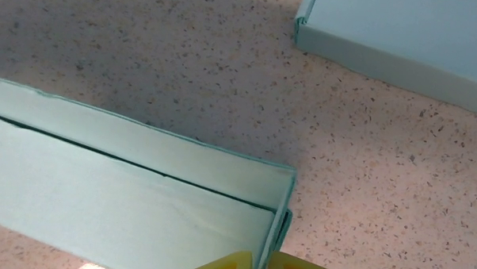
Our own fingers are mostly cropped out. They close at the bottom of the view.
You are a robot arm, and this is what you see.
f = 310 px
Q: If I want the jaws centered on the box at pixel 150,203 vertically in the wrist view, how far up or down do I go?
A: up: 0.008 m
Q: Give me the range from the camera to the box at pixel 150,203.
A: approximately 0.109 m
Q: Left or right: where is the box at pixel 150,203 relative to the jaws?
A: left
